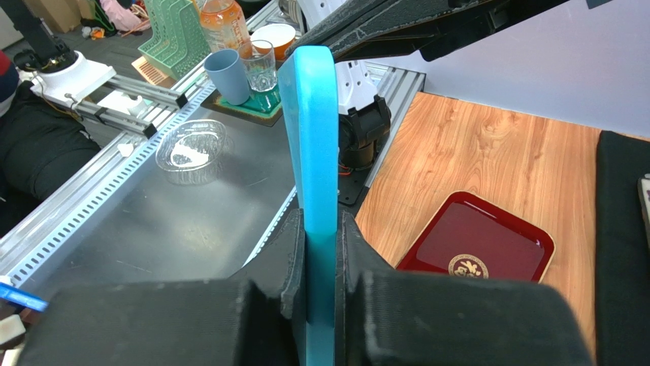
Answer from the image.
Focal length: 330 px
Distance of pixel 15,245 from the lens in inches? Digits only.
23.6
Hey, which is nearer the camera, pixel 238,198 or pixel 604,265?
pixel 604,265
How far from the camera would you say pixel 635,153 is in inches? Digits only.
22.1
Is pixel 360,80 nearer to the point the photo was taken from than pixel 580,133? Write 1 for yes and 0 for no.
1
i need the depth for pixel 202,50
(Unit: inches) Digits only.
66.3
